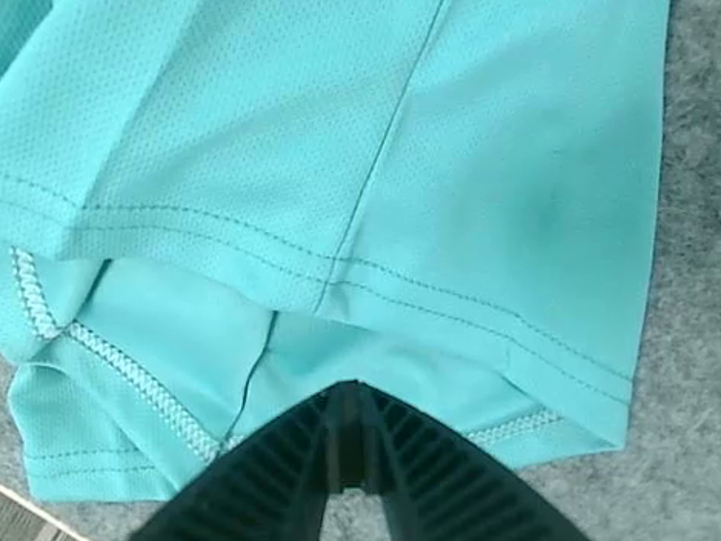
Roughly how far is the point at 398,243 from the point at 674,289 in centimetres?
7.9

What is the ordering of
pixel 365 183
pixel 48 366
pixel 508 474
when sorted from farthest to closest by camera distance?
pixel 48 366 → pixel 365 183 → pixel 508 474

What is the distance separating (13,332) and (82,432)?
0.155 ft

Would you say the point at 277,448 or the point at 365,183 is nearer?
the point at 277,448

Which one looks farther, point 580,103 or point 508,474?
point 580,103

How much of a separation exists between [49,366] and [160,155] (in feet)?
0.284

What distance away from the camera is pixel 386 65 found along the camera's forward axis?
154 millimetres

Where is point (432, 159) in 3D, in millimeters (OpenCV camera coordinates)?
(18, -27, 168)

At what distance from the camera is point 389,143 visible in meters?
0.163

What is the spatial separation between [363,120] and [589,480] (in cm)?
12.9

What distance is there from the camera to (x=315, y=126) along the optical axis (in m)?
0.156

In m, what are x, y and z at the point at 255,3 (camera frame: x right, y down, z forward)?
(-0.020, -0.052, 0.139)

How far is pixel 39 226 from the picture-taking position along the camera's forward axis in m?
0.156

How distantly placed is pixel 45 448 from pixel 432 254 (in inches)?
5.09

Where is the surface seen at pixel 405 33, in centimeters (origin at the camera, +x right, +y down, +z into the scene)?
(1.0, -5.2, 15.2)

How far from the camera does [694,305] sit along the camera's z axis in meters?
0.189

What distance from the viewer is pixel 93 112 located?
0.143m

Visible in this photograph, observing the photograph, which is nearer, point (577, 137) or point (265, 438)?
point (265, 438)

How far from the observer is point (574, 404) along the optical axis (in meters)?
0.189

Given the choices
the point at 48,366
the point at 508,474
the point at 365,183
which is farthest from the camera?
the point at 48,366

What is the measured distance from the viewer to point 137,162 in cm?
15.1

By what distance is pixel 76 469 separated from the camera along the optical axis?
0.214 metres

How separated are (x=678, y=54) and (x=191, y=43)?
11.9cm
